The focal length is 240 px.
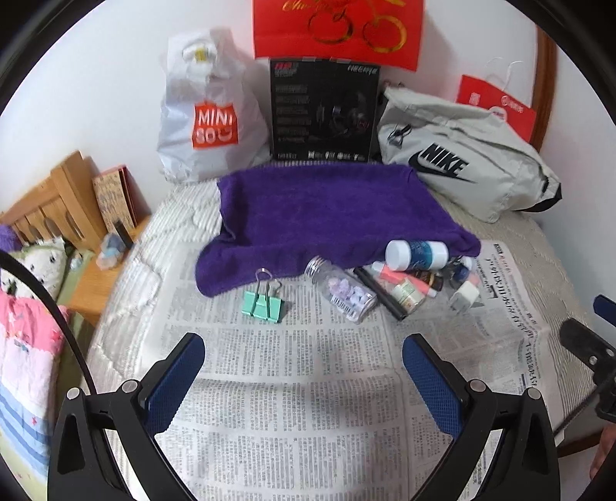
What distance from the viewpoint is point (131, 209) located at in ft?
1.976

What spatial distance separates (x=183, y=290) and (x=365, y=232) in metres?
0.257

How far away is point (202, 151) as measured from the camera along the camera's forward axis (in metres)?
0.368

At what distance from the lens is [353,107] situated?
0.382 m

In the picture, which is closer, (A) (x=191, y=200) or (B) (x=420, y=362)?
(B) (x=420, y=362)

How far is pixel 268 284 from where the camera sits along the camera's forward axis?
27.2cm

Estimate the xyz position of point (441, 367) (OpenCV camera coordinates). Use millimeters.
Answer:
(53, 39, 76)

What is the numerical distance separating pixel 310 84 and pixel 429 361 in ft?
1.529

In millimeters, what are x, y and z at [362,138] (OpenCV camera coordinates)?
(121, -272, 436)

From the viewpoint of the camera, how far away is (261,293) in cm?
26.7

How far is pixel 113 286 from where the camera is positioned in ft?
0.884

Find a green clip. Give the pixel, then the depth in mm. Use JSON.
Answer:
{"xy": [264, 302], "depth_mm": 240}

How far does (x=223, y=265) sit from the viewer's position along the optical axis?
0.835ft

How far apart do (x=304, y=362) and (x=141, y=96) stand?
707 millimetres

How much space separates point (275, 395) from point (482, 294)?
0.955ft

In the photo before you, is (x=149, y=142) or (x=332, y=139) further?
(x=149, y=142)

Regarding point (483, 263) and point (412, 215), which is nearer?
point (483, 263)

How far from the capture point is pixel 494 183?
303mm
